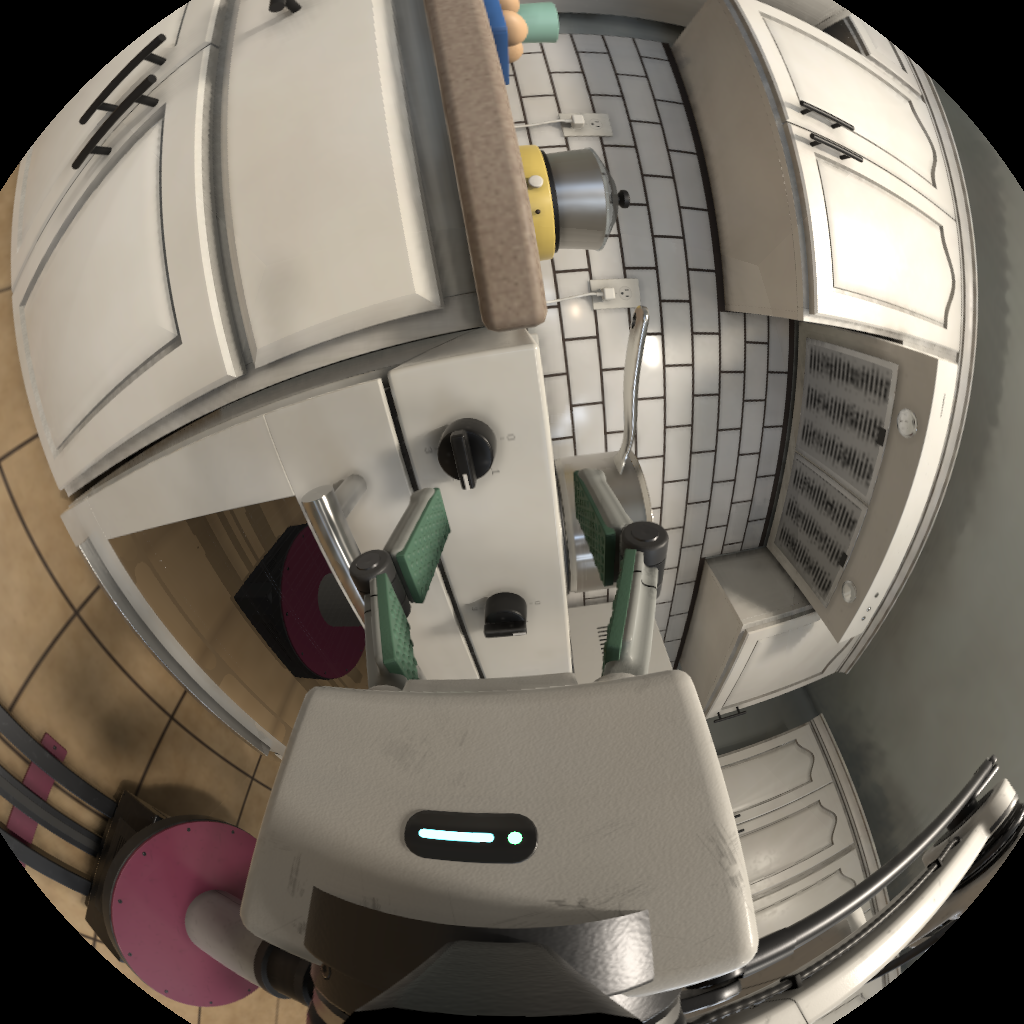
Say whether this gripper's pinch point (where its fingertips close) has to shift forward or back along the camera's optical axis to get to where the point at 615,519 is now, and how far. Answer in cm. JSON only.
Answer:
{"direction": "back", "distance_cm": 3.8}

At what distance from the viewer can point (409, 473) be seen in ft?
0.891

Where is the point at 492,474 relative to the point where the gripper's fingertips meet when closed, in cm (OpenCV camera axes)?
(-1.2, -2.6, 9.4)

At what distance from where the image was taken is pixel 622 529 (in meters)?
0.117

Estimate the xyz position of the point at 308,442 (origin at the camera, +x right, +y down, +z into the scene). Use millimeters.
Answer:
(-147, -50, 232)

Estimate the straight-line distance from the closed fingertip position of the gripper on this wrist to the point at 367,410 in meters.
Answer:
0.132

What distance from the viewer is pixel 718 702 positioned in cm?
102.9

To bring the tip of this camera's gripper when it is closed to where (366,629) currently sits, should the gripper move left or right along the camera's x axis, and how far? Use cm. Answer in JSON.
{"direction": "left", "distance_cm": 4.3}

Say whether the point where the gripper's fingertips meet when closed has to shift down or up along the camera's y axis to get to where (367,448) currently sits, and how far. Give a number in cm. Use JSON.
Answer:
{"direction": "up", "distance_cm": 4.4}

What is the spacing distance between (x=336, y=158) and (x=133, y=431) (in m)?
0.333

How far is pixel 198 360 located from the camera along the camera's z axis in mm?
201

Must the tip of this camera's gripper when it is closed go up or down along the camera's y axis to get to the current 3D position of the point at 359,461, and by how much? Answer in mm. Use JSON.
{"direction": "up", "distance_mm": 36}

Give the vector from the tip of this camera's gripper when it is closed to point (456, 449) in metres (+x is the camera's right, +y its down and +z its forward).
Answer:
(-0.031, -0.037, 0.050)

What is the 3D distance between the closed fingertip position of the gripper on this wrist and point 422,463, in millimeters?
114

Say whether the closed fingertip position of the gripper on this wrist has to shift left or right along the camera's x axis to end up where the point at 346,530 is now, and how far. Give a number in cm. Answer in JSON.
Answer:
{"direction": "left", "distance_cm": 10.1}

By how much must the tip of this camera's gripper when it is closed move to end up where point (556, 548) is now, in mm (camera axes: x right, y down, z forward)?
(37, 29, 127)

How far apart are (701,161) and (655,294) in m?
0.406

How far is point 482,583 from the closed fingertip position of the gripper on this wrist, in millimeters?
161

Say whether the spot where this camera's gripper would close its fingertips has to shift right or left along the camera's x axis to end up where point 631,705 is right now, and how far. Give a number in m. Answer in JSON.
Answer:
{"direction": "right", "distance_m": 0.021}

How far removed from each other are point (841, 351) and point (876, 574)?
0.526 m
